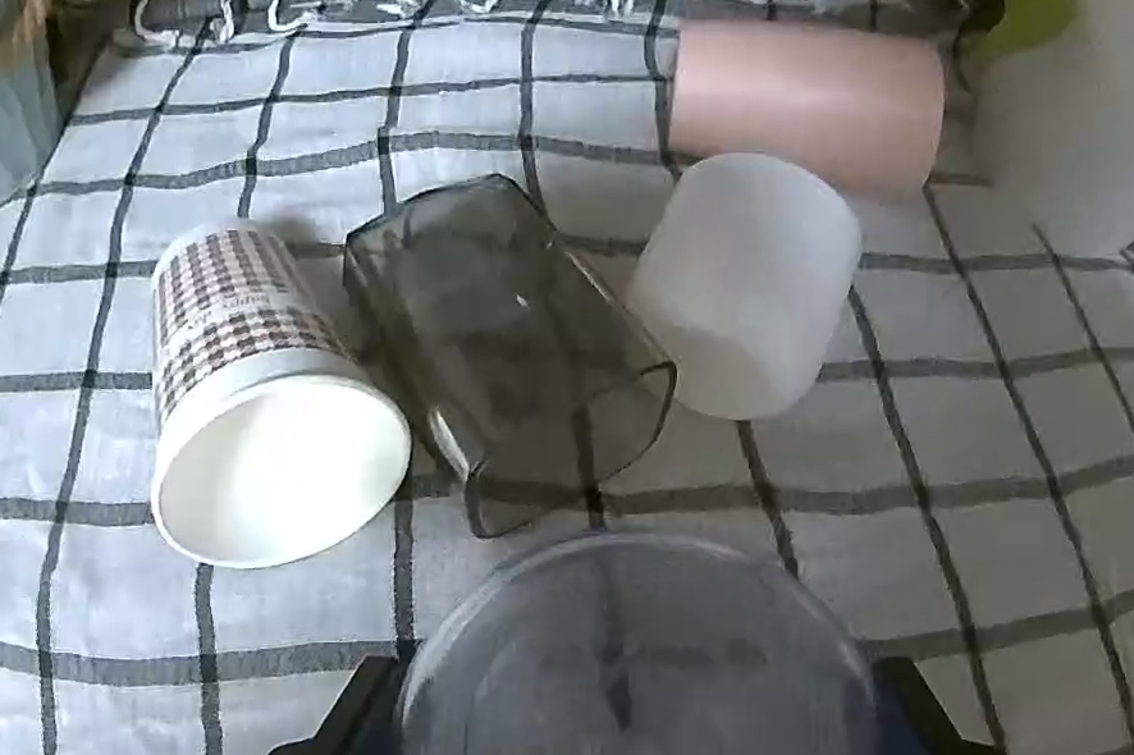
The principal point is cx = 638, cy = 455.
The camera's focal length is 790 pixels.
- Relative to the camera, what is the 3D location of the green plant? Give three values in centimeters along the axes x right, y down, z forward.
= (20.4, -14.8, 25.9)
